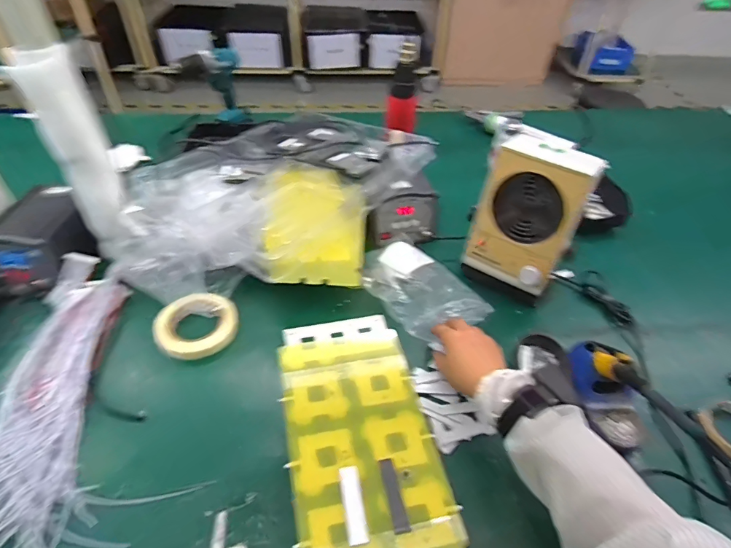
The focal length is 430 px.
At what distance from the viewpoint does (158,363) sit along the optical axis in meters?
0.637

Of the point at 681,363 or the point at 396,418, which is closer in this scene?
the point at 396,418

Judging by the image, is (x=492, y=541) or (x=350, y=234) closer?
(x=492, y=541)

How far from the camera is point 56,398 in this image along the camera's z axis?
0.567 metres

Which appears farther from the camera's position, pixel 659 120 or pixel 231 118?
pixel 659 120

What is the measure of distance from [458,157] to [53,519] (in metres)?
1.097

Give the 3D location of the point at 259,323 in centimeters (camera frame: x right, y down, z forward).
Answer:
(-17.6, 8.3, 72.7)

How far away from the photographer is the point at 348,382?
0.472 meters

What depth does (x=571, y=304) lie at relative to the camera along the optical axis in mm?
753

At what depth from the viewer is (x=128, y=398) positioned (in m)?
0.589

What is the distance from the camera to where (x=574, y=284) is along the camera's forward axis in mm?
767

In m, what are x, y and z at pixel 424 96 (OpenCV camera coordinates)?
(0.361, -1.077, 2.637)

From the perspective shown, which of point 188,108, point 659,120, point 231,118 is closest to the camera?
point 231,118

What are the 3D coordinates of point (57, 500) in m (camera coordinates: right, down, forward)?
(-0.346, 0.255, 0.490)

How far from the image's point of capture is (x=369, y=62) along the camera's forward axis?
2.537 m

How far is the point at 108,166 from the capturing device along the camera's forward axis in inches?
26.45

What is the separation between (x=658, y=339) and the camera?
2.283 feet

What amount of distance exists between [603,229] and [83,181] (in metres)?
0.948

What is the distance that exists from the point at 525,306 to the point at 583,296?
0.116 m

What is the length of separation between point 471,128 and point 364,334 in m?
0.824

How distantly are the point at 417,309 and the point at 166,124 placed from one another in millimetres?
922

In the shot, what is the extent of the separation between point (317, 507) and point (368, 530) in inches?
1.88

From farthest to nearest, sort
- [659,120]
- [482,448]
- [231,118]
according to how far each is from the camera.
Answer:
[659,120], [231,118], [482,448]
